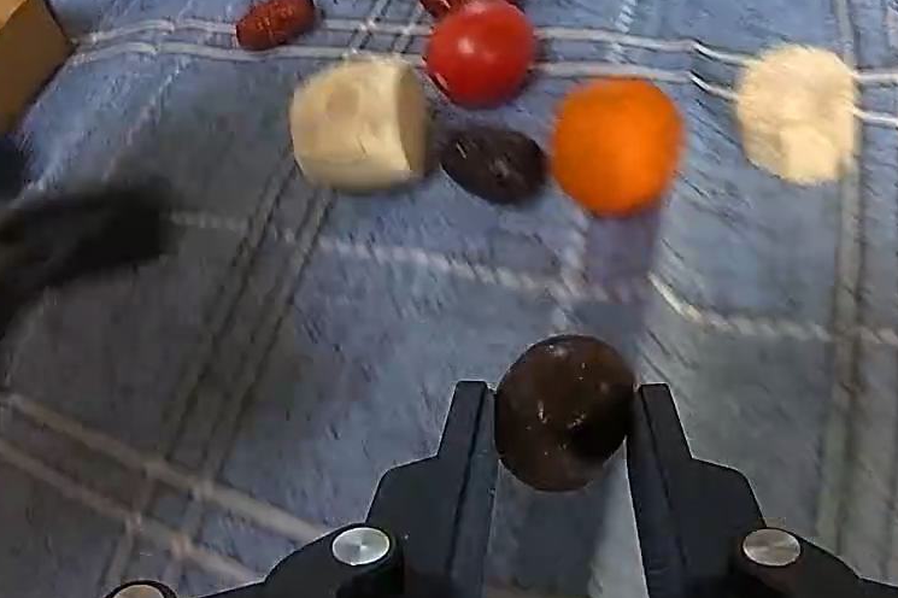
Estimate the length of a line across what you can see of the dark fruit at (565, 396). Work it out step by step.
Real size: about 2.7 cm
Opposite edges: (545, 492), (578, 335)
Size in pixels = sqrt((578 - 545)^2 + (492 - 335)^2) = 160 px
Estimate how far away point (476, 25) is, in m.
0.20
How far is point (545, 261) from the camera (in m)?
0.17
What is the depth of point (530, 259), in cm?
17.5
